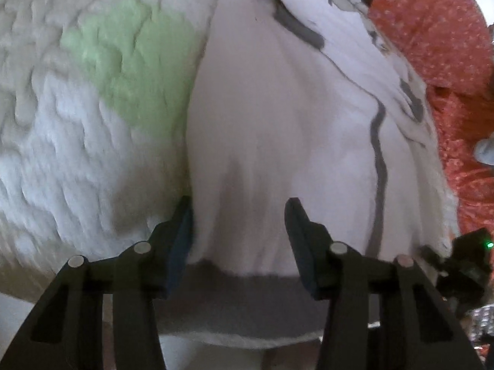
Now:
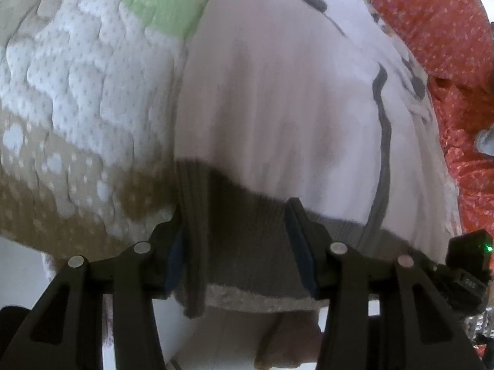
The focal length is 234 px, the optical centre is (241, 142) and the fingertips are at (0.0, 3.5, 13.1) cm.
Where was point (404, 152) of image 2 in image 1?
[400, 191]
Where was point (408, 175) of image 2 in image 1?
[403, 214]
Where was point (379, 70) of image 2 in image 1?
[377, 108]
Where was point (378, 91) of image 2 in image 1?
[375, 132]
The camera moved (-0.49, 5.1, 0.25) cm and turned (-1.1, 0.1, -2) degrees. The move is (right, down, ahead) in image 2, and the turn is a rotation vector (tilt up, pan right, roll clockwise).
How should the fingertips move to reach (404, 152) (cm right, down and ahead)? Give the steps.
Match in image 1: (400, 191)
Lens distortion: too large to triangulate
Depth ≈ 23.7 cm
Right of the camera ≈ 20.2 cm
Down from the camera ≈ 1.3 cm
From the fingertips = (right, down, depth) - fingertips = (20.2, 1.3, 23.7) - (0.0, 3.5, 13.1) = (20.2, -2.2, 10.6) cm
Between the fingers? no
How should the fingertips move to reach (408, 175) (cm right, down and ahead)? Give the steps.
Match in image 1: (403, 214)
Lens distortion: too large to triangulate
Depth ≈ 22.9 cm
Right of the camera ≈ 20.4 cm
Down from the camera ≈ 4.1 cm
From the fingertips = (right, down, depth) - fingertips = (20.4, 4.1, 22.9) - (0.0, 3.5, 13.1) = (20.4, 0.6, 9.8) cm
Between the fingers? no
